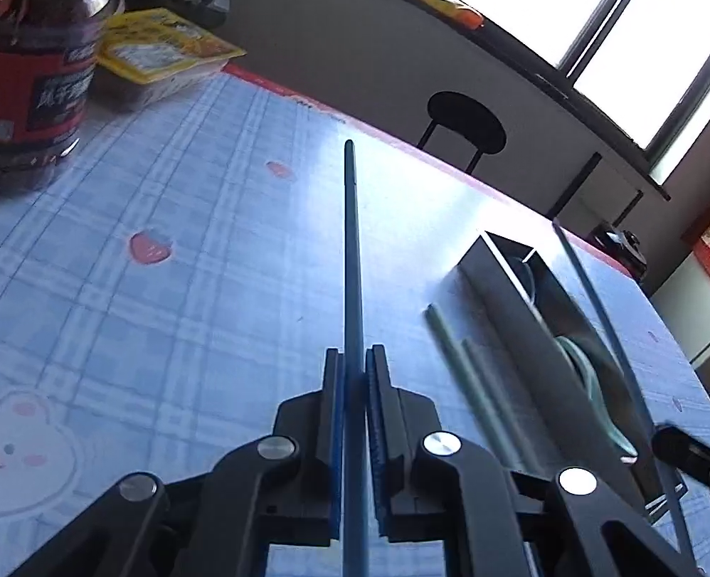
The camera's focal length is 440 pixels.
For pixel (674, 265) versus pixel (284, 351), the deeper object is pixel (674, 265).
Between pixel (309, 202) and pixel (526, 151), the nearer to the camera turns out to be pixel (309, 202).
Pixel (365, 90) lies at roughly 118.7 cm from the camera.
The estimated depth of pixel (76, 264) from the camera is 18.6 cm.
